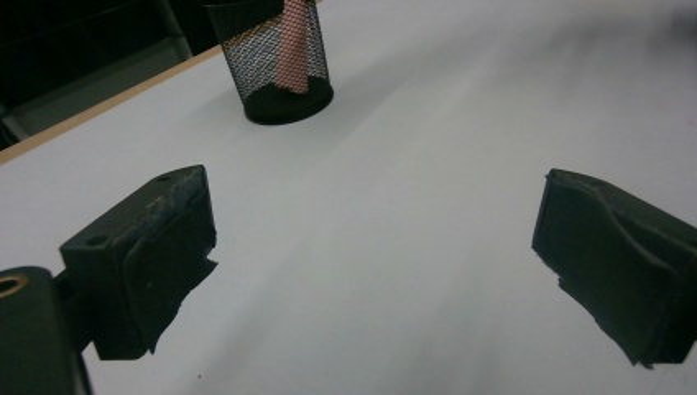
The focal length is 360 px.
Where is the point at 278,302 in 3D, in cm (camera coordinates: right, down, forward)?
(-3.3, 4.9, 16.9)

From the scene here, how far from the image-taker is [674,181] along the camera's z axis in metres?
0.187

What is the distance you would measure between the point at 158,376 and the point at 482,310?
0.140 metres

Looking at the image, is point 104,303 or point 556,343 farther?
point 556,343

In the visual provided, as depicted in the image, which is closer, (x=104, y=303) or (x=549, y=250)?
(x=104, y=303)

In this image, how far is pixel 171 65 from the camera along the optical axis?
1.726 metres

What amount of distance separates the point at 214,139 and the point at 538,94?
26.5 cm

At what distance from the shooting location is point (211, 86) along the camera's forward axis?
1.311 ft

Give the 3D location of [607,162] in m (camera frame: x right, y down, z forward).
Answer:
(0.151, -0.021, 0.207)

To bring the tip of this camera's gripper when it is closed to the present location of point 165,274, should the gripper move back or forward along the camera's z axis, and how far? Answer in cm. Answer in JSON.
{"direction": "back", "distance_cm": 3.5}

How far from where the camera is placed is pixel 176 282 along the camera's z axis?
80 mm

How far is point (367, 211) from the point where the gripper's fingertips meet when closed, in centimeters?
9.5

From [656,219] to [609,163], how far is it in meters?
0.173

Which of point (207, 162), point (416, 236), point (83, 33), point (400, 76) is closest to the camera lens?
point (416, 236)

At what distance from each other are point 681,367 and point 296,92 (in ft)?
0.914

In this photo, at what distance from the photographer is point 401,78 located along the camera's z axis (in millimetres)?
336

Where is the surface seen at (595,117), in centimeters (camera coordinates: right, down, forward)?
(16.9, -5.5, 24.3)

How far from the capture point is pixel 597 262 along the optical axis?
0.237 ft

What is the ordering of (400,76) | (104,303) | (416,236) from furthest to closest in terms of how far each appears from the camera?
(400,76), (416,236), (104,303)

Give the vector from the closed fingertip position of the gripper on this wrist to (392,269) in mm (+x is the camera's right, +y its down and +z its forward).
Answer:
(11, 33, 62)

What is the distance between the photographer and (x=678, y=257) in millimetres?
58

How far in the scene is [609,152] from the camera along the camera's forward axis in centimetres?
21.3

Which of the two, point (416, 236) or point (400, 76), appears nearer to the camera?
point (416, 236)

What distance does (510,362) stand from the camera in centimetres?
13.2

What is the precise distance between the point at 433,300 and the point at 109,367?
14.6 centimetres

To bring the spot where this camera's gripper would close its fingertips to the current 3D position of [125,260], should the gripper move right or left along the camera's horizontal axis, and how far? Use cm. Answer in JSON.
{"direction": "left", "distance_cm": 5.0}
